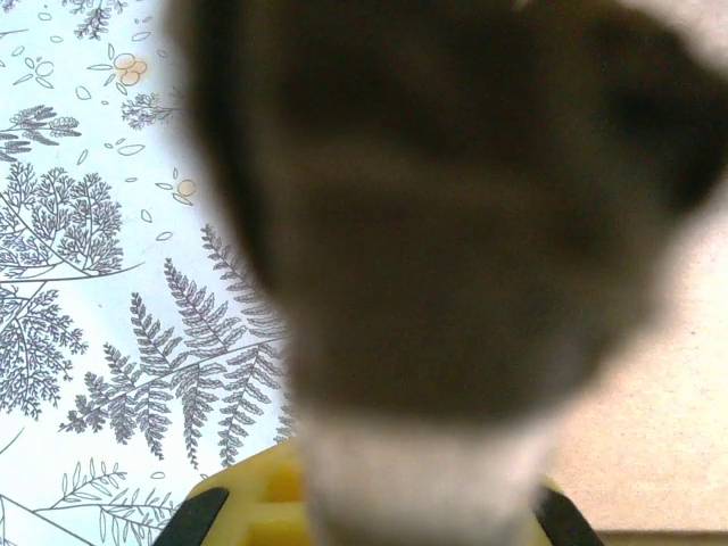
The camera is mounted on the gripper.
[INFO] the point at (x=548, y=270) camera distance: 14.6 cm
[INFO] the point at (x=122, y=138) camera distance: 18.7 cm
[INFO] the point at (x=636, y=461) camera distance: 14.5 cm
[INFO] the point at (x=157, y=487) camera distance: 15.2 cm
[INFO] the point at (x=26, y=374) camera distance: 16.4 cm
